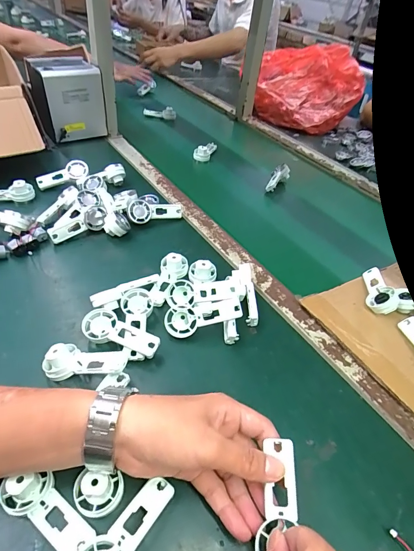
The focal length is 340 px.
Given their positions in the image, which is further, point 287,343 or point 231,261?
point 231,261

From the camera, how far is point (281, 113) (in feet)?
3.386

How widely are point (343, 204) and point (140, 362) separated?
2.072 feet

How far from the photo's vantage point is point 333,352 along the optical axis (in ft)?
1.386

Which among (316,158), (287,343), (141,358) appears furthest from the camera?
(316,158)

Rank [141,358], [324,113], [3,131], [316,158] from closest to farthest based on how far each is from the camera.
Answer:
[141,358] < [3,131] < [316,158] < [324,113]

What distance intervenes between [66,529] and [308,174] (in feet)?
2.849

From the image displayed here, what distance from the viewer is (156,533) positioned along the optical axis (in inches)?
10.95

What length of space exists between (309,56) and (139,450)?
1259 mm

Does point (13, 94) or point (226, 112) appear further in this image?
point (226, 112)

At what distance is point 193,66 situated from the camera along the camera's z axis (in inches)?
60.87

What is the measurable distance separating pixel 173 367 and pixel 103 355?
84 millimetres

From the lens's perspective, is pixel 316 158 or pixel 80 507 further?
pixel 316 158

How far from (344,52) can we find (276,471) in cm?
117.5

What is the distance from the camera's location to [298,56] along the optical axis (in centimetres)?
110.1

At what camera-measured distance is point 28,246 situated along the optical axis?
50.4 cm

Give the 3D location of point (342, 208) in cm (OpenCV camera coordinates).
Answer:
(31.9, -15.8, 79.9)

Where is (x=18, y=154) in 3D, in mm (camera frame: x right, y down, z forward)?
(-339, -218, 609)

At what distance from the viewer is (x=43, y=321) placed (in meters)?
0.426

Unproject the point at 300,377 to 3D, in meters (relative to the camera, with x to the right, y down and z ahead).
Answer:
(0.108, 0.119, 0.394)

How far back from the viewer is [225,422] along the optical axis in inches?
11.14

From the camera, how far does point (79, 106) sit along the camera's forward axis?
0.756 m

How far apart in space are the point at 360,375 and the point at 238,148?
35.50 inches
